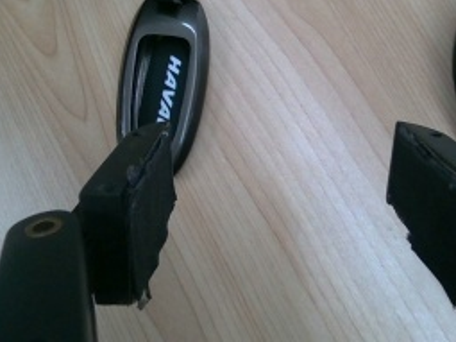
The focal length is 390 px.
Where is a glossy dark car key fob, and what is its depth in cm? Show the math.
Location: (165, 65)
Endpoints: (129, 40), (207, 53)
Span in pixels = sqrt((207 - 129)^2 + (53 - 40)^2) = 79 px
Physical span: about 3.7 cm
Depth = focal length * physical span / span in pixels = 390 * 3.7 / 79 = 18.3 cm
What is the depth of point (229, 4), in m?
0.209
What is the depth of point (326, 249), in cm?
18.1
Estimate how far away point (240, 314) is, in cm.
17.4
